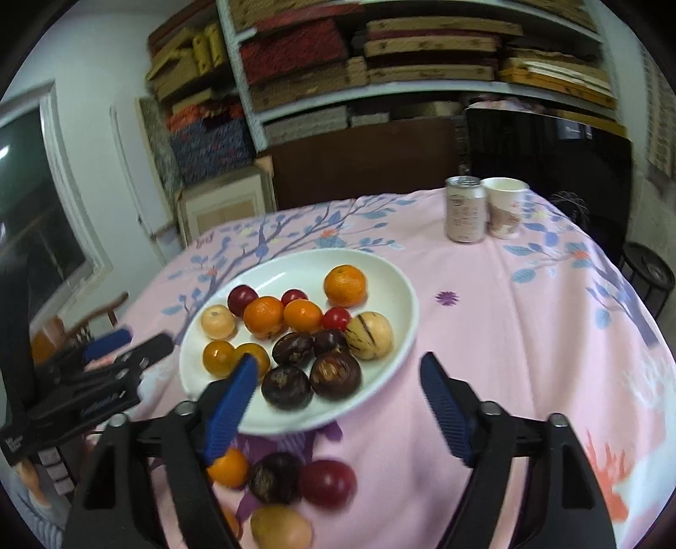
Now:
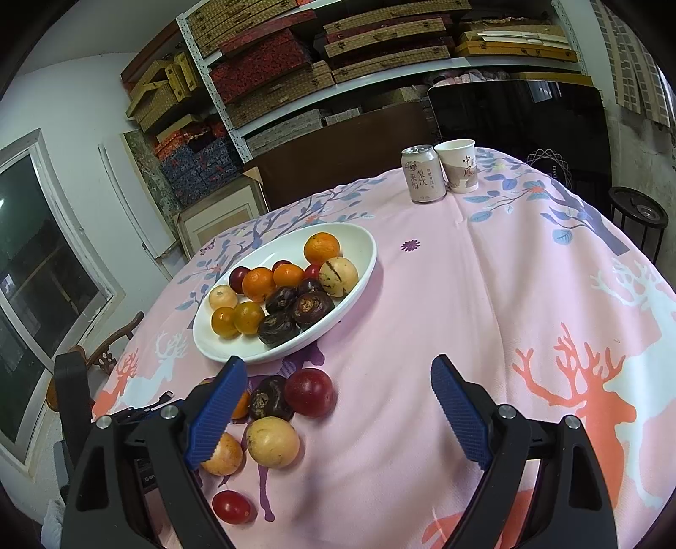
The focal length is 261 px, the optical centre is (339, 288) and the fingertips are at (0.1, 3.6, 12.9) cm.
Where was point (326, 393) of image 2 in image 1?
[349, 490]
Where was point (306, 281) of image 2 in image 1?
[327, 332]
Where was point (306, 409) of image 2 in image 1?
[322, 501]
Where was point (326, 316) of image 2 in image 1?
[353, 393]
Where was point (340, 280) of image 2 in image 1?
[373, 344]
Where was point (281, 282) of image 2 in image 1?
[293, 322]
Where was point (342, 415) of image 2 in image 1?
[361, 506]
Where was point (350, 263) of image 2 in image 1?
[387, 324]
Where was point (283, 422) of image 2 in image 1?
[296, 515]
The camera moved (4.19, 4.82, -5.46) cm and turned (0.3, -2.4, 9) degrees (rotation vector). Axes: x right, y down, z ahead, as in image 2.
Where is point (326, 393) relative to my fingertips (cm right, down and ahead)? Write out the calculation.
Match in image 1: (349, 490)
Lens distortion: too large to triangulate
Depth: about 18.0 cm
Right of the camera: about -0.9 cm
Down from the camera: about 7.7 cm
From the fingertips = (right, down, depth) - fingertips = (-0.9, 7.7, 18.0) - (0.1, 3.6, 12.9) = (-1.0, 4.1, 5.1) cm
Between the fingers? no
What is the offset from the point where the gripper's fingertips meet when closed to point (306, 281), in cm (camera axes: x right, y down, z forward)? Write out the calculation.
Match in image 1: (327, 332)
Lens distortion: small
With the camera's turn undone = (327, 332) rotated by (-0.3, 2.4, -9) degrees = (345, 334)
Disparity in y = 334 - 281 = 53 px
Pixels from centre = 334 - 288 = 46 px
Depth = (focal length * move down - pixels from centre * move ahead) / disparity = (261 * 4.82 - 46 * (-5.46)) / 53 = (1258.02 - (-251.16)) / 53 = 1509.18 / 53 = 28.5 cm
Right of the camera = (x - centre x) * depth / focal length = (306 - 339) * 28.5 / 261 = -3.6 cm
Down from the camera = (y - centre y) * depth / focal length = (281 - 288) * 28.5 / 261 = -0.8 cm
From the fingertips = (right, down, depth) - fingertips = (-3.6, -0.8, 28.5) - (0.1, 3.6, 12.9) = (-3.7, -4.4, 15.6) cm
Between the fingers? no
